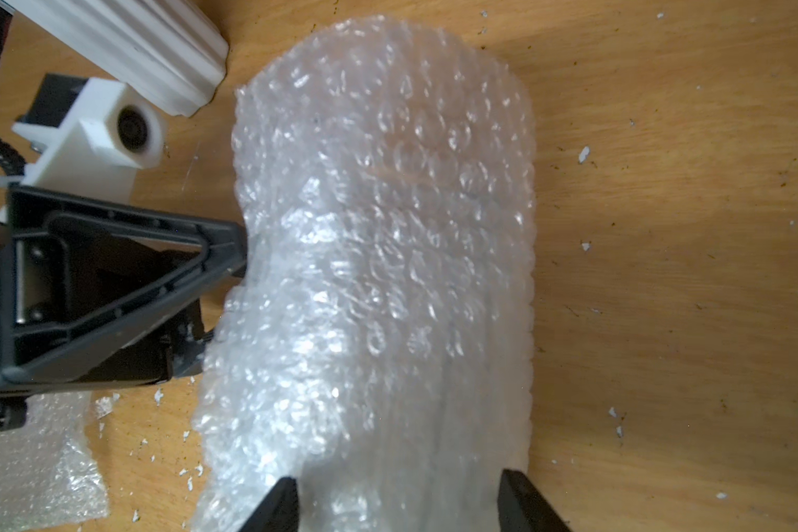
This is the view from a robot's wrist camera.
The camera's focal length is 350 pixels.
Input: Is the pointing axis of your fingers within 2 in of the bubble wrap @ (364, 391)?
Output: Yes
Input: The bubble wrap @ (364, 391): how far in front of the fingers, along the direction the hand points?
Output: About 0.6 in
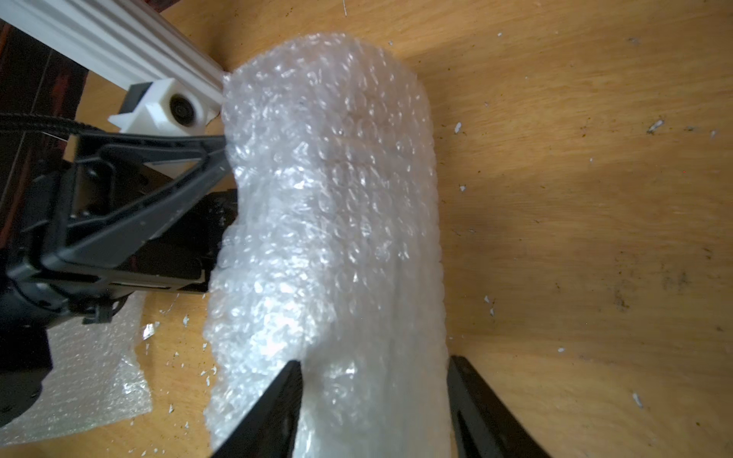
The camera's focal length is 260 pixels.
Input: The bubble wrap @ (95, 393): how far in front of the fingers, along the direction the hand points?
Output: About 4.9 in
